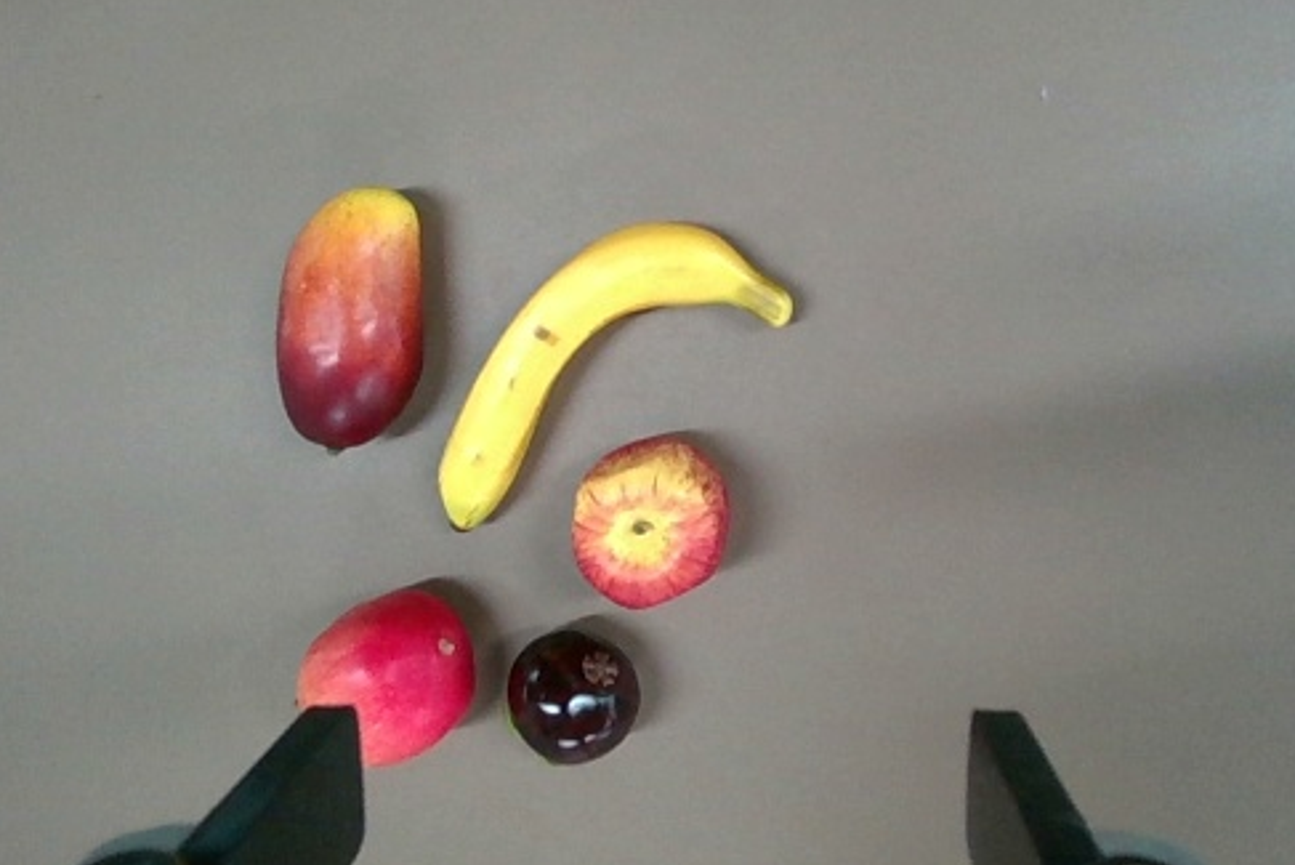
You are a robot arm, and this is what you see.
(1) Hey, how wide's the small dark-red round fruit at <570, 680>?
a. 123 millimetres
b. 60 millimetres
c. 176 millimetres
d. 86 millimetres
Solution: b
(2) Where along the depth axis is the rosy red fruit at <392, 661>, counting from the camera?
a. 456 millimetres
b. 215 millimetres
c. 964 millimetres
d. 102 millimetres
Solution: a
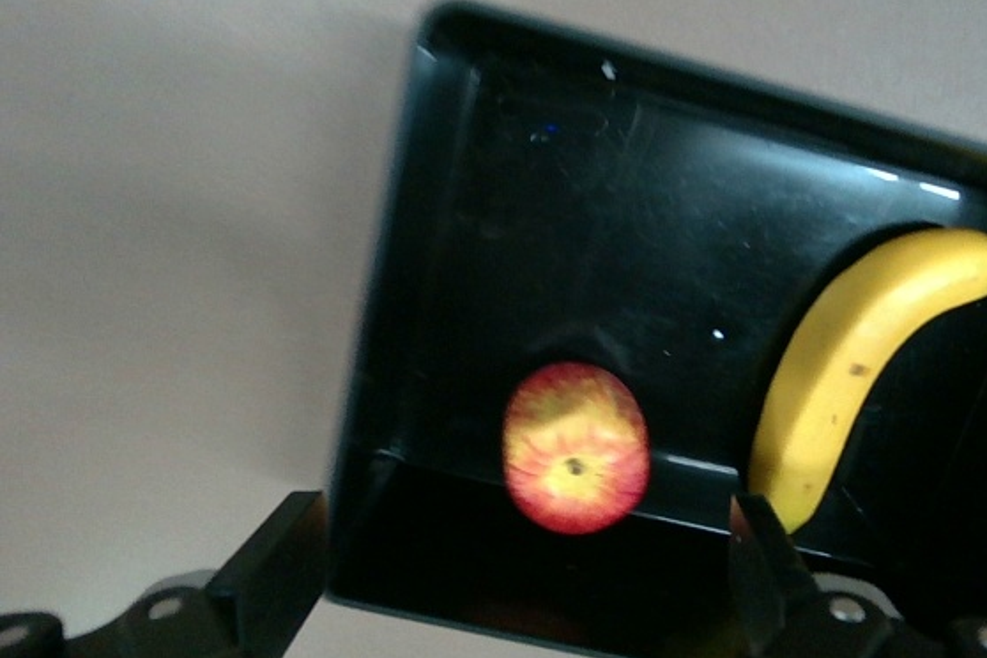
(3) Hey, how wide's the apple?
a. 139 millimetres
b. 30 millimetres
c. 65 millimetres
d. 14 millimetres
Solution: c
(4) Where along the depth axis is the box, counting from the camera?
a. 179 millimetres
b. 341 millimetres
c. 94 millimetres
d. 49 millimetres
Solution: b
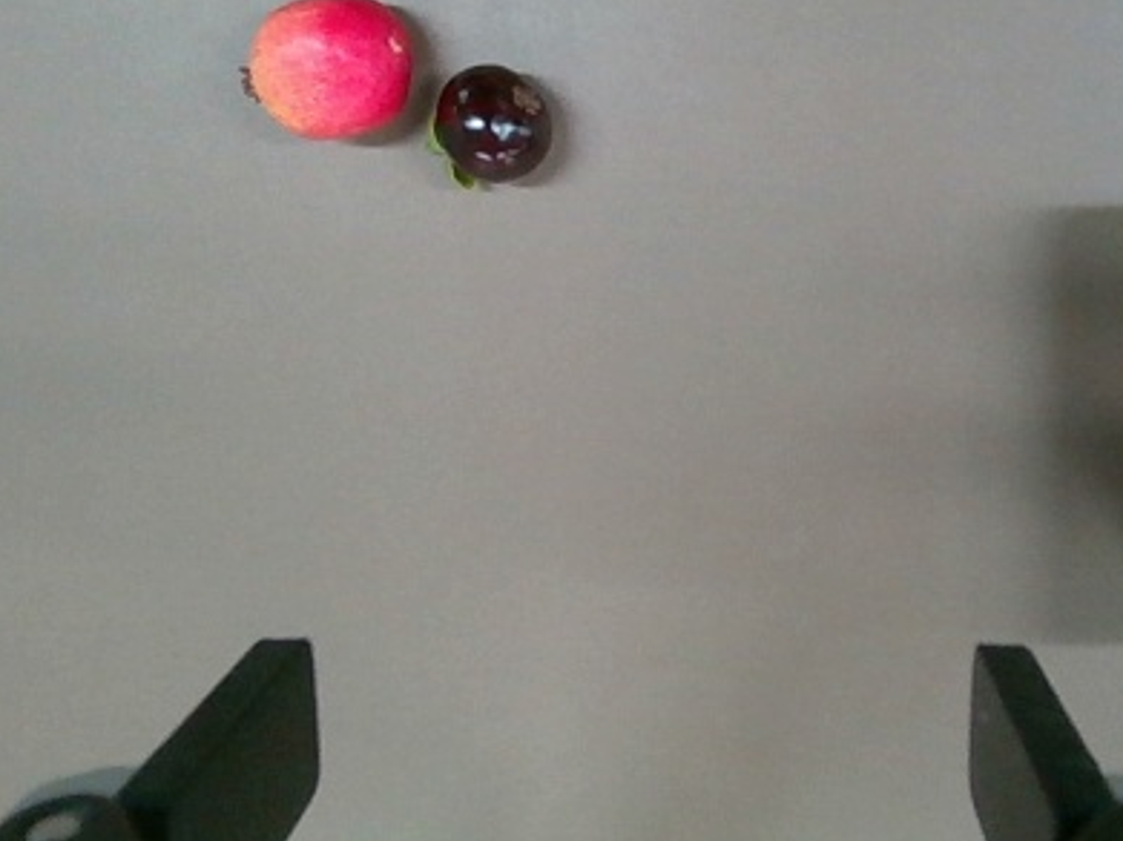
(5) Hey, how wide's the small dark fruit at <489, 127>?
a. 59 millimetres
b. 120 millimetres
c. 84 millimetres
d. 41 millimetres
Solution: a
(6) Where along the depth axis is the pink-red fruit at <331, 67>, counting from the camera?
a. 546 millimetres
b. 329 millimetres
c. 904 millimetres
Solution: a
